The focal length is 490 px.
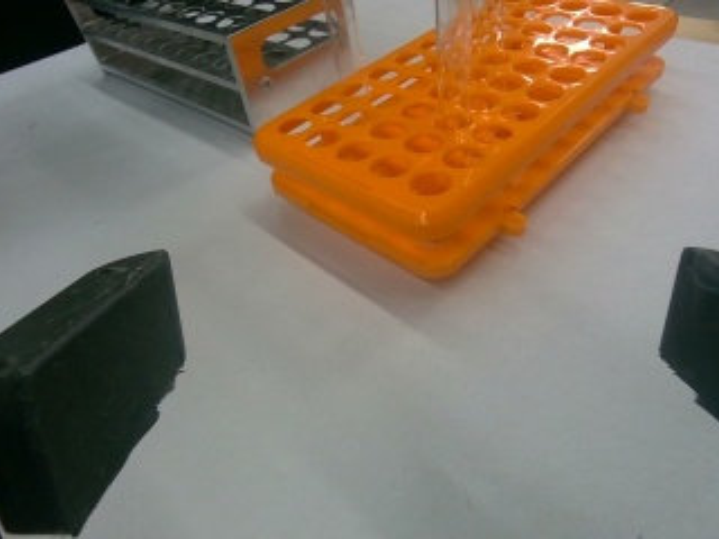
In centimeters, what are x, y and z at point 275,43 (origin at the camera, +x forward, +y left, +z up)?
(32.2, 5.5, 14.8)

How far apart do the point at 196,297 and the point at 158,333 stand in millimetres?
172

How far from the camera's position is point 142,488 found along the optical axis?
0.179 metres

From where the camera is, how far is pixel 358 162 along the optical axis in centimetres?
21.8

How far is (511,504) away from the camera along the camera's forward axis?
155 mm

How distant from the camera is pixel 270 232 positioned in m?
0.272

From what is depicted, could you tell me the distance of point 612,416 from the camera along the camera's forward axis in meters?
0.169

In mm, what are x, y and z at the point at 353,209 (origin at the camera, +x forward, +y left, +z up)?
(215, 2, 26)

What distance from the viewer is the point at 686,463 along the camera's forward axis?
15.4 centimetres

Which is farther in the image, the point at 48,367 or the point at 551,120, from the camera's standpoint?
the point at 551,120

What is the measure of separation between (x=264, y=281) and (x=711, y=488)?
0.645 ft

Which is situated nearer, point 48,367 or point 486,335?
point 48,367

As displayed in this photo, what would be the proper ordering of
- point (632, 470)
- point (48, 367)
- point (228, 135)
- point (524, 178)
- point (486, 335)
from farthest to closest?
point (228, 135), point (524, 178), point (486, 335), point (632, 470), point (48, 367)

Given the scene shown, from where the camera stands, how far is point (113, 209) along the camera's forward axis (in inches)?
12.22

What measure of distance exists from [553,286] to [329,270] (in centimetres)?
10.7

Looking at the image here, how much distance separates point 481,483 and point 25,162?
386 mm

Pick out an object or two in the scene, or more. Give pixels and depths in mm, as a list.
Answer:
- orange rack [472, 124]: 227 mm

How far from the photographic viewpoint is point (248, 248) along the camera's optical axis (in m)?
0.266
